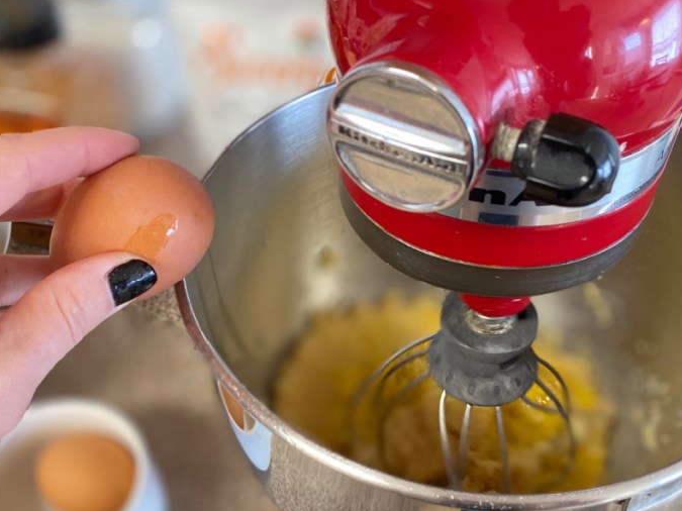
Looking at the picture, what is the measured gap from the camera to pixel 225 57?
2.63 feet

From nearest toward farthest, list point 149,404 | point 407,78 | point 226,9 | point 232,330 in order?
1. point 407,78
2. point 232,330
3. point 149,404
4. point 226,9

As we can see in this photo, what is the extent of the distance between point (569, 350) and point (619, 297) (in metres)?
0.06

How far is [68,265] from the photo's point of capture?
0.37m

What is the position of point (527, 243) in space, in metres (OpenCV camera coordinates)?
(0.07, 0.00, 0.31)

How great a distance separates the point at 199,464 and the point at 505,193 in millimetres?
388

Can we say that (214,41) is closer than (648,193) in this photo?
No

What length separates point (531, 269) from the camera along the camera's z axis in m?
0.32

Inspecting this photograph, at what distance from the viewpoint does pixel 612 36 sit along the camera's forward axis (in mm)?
266

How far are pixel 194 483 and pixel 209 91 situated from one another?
399mm

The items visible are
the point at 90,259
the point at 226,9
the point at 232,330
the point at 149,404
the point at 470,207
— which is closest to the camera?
the point at 470,207

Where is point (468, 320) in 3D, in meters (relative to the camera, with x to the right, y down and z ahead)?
(0.07, 0.03, 0.42)

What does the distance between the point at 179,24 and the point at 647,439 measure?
576 millimetres

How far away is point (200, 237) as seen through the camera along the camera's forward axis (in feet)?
1.27

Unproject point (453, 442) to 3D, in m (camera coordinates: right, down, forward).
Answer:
(0.07, 0.11, 0.47)

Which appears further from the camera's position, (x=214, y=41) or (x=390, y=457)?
(x=214, y=41)

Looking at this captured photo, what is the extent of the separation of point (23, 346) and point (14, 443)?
10.7 inches

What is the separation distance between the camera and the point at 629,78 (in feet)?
0.89

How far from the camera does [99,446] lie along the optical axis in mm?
530

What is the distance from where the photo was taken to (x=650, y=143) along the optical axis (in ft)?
1.00

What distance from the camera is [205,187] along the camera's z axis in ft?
1.38

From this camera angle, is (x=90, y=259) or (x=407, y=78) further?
(x=90, y=259)

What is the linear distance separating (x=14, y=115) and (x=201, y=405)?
1.08 feet
